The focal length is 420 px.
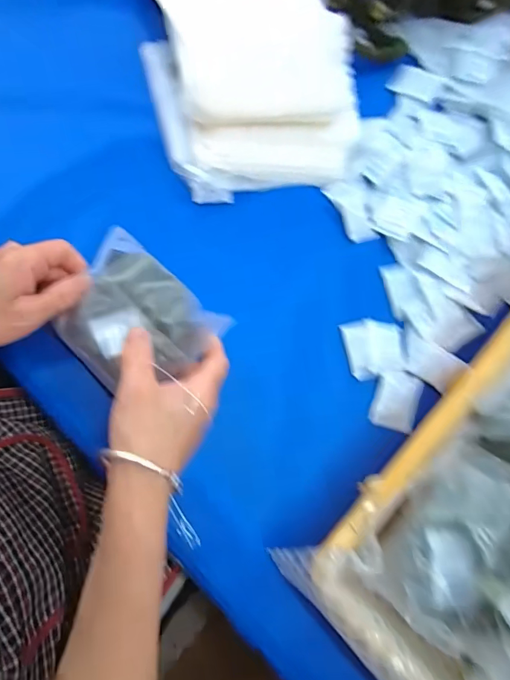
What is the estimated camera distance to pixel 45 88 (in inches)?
14.61

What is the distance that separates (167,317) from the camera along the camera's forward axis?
0.953 ft

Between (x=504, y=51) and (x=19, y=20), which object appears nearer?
(x=19, y=20)

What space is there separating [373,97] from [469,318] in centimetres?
24.8

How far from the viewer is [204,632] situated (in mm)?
931

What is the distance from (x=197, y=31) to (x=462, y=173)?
0.29 metres

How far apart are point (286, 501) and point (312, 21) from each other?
44.0 centimetres

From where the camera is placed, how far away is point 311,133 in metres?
0.41

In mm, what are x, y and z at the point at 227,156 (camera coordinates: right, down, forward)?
(-32, -164, 382)

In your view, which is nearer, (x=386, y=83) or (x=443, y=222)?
(x=443, y=222)

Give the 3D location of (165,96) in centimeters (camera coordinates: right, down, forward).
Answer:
(-9.2, -23.2, 39.4)

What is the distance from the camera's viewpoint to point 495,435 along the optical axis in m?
0.36

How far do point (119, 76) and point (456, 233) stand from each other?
1.148 feet

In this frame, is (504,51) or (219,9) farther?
(504,51)

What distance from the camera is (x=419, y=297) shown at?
1.362 feet

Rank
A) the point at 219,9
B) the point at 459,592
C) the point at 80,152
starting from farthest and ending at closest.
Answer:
1. the point at 219,9
2. the point at 80,152
3. the point at 459,592

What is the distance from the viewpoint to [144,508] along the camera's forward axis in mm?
241

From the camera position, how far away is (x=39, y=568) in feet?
1.09

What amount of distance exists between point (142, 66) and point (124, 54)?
0.02 m

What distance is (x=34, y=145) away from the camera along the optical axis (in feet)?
1.18

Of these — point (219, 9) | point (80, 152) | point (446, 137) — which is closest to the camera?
point (80, 152)

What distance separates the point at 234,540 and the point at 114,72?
436mm

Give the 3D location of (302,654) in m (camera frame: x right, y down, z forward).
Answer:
(0.026, 0.226, 0.312)
